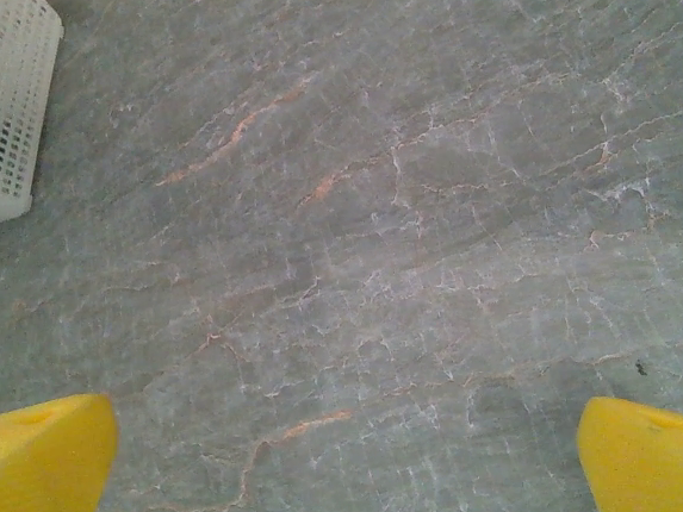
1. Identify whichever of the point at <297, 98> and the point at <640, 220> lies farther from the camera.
the point at <297, 98>
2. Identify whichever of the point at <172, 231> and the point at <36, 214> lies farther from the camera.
the point at <36, 214>
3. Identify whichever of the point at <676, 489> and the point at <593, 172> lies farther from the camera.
the point at <593, 172>
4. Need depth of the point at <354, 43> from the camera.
approx. 383 mm
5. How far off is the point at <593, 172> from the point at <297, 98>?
approx. 240 mm
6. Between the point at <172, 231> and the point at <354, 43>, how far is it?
approx. 231 mm
